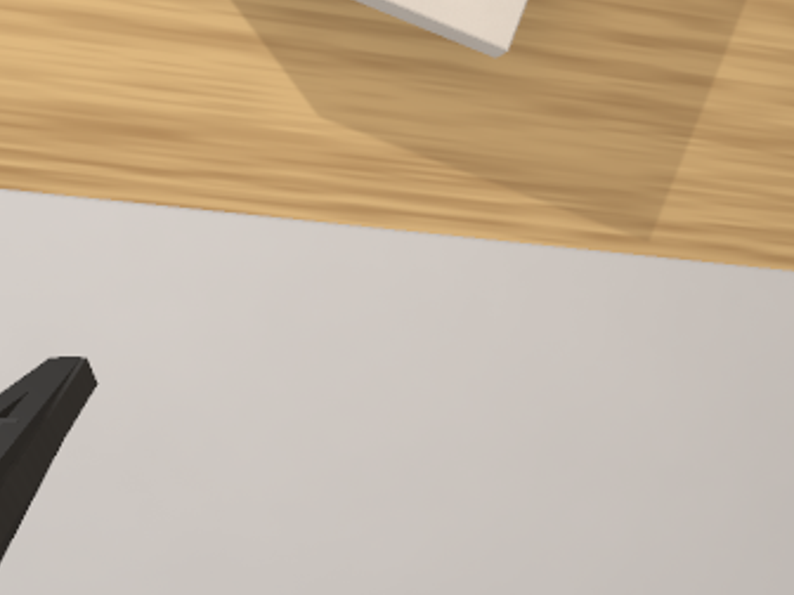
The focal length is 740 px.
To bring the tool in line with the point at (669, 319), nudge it right.
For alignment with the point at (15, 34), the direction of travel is left.
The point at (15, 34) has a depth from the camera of 31.4 cm.
